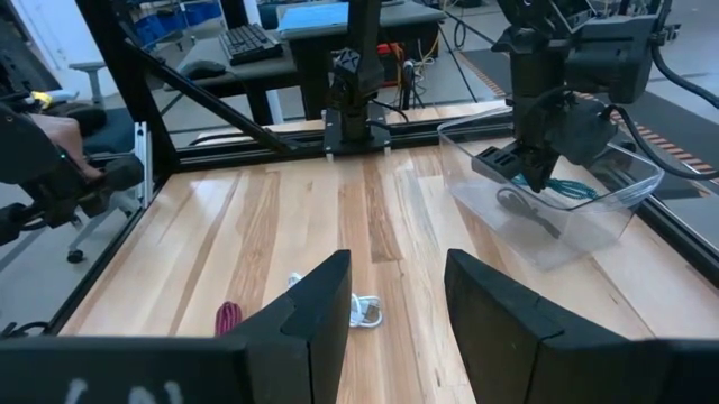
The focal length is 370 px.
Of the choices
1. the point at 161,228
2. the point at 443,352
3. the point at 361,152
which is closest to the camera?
the point at 443,352

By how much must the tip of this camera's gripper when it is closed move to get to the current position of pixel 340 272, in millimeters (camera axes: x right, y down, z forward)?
(-16, -2, -23)

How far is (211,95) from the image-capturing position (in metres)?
0.612

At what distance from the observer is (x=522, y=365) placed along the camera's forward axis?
0.202 ft

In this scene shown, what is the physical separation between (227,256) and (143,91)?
334 millimetres

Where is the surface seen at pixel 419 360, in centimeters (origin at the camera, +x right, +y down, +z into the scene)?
(5.2, 15.1, 34.3)

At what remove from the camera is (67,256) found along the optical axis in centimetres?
170.2

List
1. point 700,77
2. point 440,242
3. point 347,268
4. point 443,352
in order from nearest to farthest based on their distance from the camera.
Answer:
point 347,268 → point 443,352 → point 440,242 → point 700,77

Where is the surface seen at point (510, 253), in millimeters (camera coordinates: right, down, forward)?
(181, 63, 446)

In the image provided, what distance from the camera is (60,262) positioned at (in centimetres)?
171.0

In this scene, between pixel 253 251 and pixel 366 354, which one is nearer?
pixel 366 354

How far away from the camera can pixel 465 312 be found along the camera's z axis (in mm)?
86

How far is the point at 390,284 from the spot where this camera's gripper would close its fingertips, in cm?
32.3

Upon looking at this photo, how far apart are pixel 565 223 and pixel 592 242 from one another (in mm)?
76

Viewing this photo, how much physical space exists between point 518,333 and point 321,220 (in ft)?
1.559

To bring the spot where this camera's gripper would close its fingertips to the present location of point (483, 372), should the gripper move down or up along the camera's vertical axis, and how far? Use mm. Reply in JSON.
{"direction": "down", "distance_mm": 18}

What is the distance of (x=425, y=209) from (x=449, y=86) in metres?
3.027

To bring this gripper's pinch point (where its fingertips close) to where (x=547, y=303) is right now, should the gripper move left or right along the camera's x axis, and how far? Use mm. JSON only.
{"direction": "right", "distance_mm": 25}

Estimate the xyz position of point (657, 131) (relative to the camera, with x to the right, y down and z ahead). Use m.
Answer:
(1.948, -0.472, 2.368)

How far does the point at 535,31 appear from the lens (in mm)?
373

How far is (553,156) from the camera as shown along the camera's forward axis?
43.8 cm

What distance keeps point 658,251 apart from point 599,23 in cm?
27.6

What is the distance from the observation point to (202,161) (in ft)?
2.223

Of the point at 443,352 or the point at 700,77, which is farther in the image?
the point at 700,77

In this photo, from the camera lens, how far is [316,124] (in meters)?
0.796

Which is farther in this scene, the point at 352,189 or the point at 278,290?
the point at 352,189
